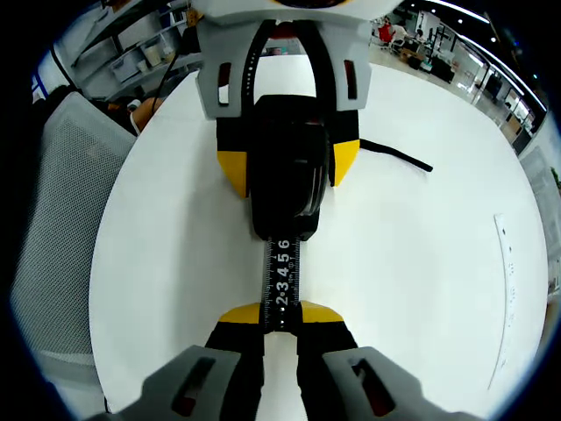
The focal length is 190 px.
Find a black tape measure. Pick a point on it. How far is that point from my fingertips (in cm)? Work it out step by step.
Where the fingertips would meet: at (288, 301), depth ~ 12.5 cm
Black tape measure: at (281, 288), depth ~ 11.3 cm
Forward = object depth - fingertip depth = 11.3 - 12.5 = -1.2 cm
Right of the fingertips ~ -0.5 cm
Down from the fingertips ~ -1.5 cm
Total distance = sqrt(forward**2 + right**2 + down**2) = sqrt((-1.2)**2 + (-0.5)**2 + (-1.5)**2) = 2.0 cm
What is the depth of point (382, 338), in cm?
10.6
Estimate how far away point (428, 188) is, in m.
0.159
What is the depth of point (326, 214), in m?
0.152
